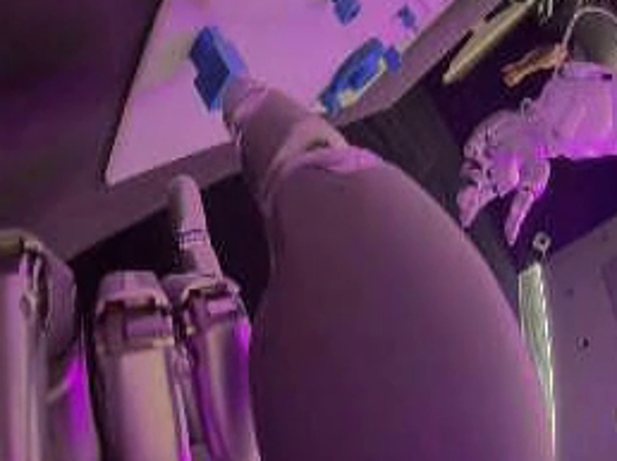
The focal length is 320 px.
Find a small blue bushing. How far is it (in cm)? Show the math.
Pixel: (214, 56)
Edges: (195, 84), (234, 45)
Size in the image = √((234 - 195)² + (84 - 45)²) = 55 px
Physical size ≈ 2.2 cm
Distance from the camera = focal length · physical size / size in the image = 320 · 2.2 / 55 = 12.8 cm
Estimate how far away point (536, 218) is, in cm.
211.0
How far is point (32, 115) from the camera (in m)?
0.104
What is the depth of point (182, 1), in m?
0.109
